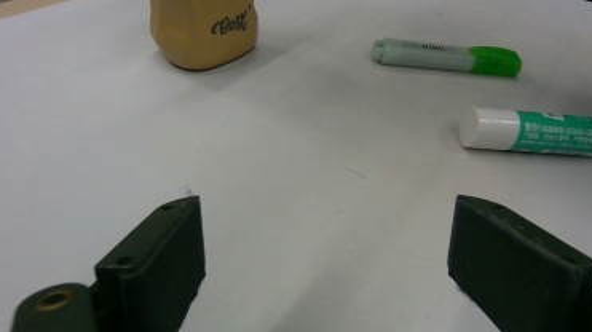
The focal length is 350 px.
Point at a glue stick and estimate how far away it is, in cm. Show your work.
Position in the image: (544, 133)
Endpoints: (545, 152), (547, 114)
Span in the image = √((547 − 545)² + (152 − 114)²) = 38 px
Actual span ≈ 2.4 cm
Distance from the camera = focal length × actual span ÷ span in the image = 350 × 2.4 ÷ 38 = 22.1 cm
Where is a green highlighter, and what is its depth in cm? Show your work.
Position in the image: (444, 56)
Endpoints: (372, 50), (521, 63)
Span in the image = √((521 − 372)² + (63 − 50)²) = 150 px
Actual span ≈ 12.3 cm
Distance from the camera = focal length × actual span ÷ span in the image = 350 × 12.3 ÷ 150 = 28.7 cm
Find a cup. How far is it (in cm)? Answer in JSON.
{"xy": [203, 31], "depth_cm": 24.5}
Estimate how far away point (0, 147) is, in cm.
20.4
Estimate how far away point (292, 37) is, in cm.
31.6
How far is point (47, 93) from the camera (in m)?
0.24
